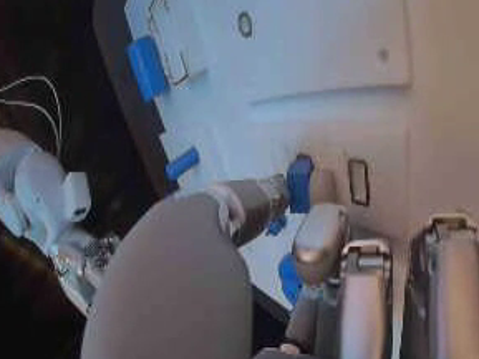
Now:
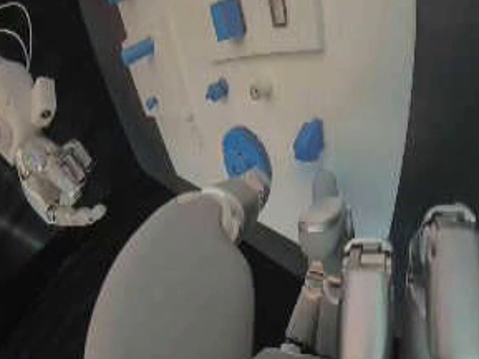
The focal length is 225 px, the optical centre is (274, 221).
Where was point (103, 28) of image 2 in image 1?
[136, 110]
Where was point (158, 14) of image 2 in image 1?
[202, 128]
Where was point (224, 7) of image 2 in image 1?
[297, 176]
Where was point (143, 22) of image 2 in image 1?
[185, 131]
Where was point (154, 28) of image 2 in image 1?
[199, 142]
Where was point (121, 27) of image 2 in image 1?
[157, 118]
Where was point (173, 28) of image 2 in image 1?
[222, 150]
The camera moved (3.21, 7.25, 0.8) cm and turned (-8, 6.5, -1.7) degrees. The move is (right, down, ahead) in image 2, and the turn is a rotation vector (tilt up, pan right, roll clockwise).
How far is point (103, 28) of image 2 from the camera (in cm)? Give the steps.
Same point in image 1: (136, 110)
Lens distortion: too large to triangulate
Estimated depth ≈ 29.4 cm
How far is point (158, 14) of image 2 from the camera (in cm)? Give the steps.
Same point in image 1: (202, 128)
Lens distortion: too large to triangulate
Estimated depth ≈ 18.3 cm
